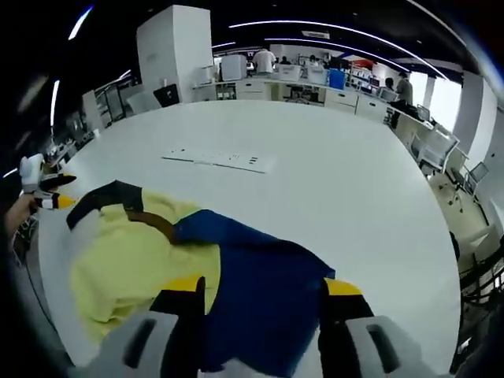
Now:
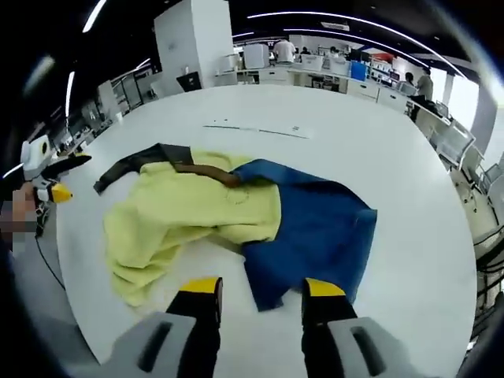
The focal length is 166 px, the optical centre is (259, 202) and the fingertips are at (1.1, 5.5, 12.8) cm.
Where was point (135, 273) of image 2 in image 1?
[100, 325]
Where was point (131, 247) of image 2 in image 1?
[93, 304]
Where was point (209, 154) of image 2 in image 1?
[157, 200]
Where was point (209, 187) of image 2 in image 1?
[155, 241]
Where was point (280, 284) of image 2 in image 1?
[224, 352]
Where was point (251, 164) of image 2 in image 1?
[194, 216]
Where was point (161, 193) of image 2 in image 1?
[113, 247]
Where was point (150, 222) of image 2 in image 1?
[101, 289]
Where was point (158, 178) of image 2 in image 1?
[113, 225]
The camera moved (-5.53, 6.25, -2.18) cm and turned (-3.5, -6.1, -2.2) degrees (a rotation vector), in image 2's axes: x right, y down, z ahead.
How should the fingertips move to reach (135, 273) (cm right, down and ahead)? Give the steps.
In image 1: (100, 325)
Lens distortion: too large to triangulate
Estimated depth: about 14.0 cm
Right of the camera: about -14.5 cm
Down from the camera: about 8.3 cm
Offset = (right, down, depth) - fingertips = (-14.5, 8.3, 14.0) - (1.1, 5.5, 12.8) = (-15.6, 2.8, 1.2) cm
Between the fingers? no
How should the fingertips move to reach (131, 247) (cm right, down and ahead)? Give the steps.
In image 1: (93, 304)
Lens distortion: too large to triangulate
Estimated depth: about 14.2 cm
Right of the camera: about -14.5 cm
Down from the camera: about 5.1 cm
Offset = (right, down, depth) - fingertips = (-14.5, 5.1, 14.2) - (1.1, 5.5, 12.8) = (-15.6, -0.4, 1.4) cm
Between the fingers? no
